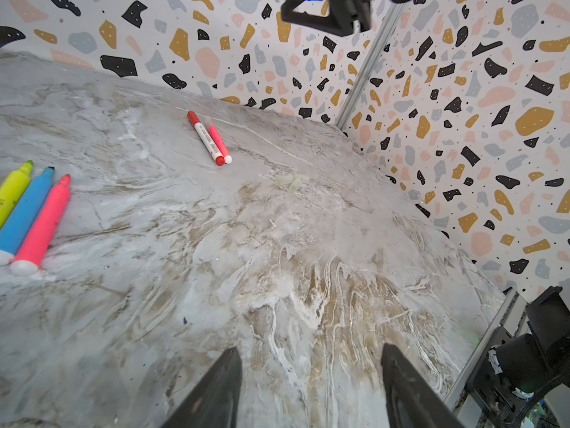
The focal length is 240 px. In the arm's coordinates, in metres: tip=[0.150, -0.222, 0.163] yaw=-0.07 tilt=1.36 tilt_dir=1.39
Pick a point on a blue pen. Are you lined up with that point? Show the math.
Blue pen: pixel (36, 193)
Where the gripper would land, going straight down: below the image
Gap right in the image ≈ -0.228 m
Gap up in the image ≈ 0.164 m
Image right, in the arm's axes = (cos(yaw), sin(yaw)) = (cos(-0.07), sin(-0.07)) = (0.998, -0.070)
Image up, in the arm's axes = (-sin(yaw), cos(yaw)) = (0.070, 0.998)
Move = gap right · image right + gap up · image up = -0.228 · (0.998, -0.070) + 0.164 · (0.070, 0.998) = (-0.216, 0.180) m
New position = tip + move = (0.150, -0.222) + (-0.216, 0.180) = (-0.066, -0.042) m
Distance to move = √((-0.216)² + 0.180²) = 0.281 m
Lined up (within 0.02 m)? 0.281 ≥ 0.02, so no
